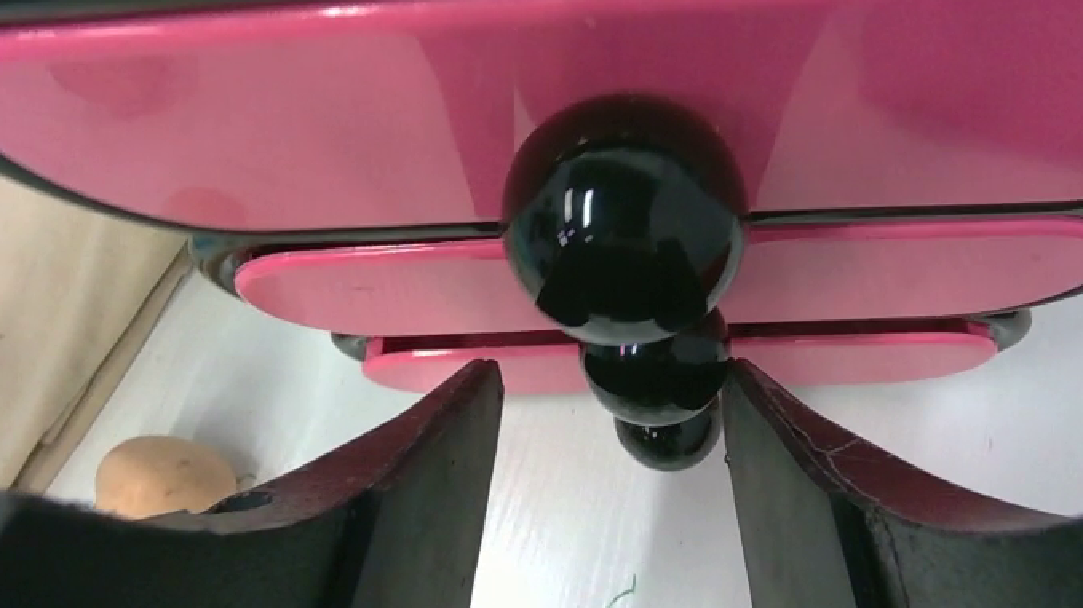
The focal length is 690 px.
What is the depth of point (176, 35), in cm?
7.8
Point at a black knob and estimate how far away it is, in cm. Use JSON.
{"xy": [623, 235], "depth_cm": 8.6}
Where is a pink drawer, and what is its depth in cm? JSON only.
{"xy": [919, 268], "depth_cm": 12.7}
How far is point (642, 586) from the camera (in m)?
0.209
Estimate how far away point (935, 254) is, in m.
0.122
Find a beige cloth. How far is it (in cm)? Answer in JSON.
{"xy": [50, 268], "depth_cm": 24.7}
